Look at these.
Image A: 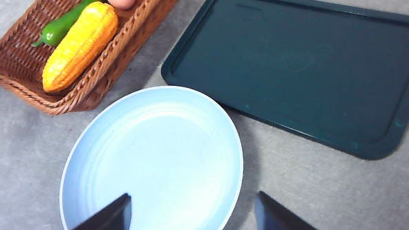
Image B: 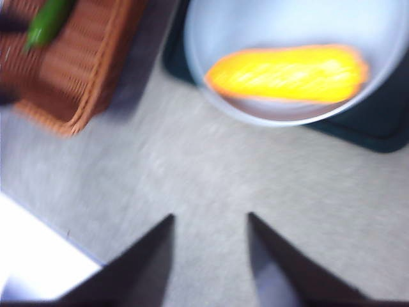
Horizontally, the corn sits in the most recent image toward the right.
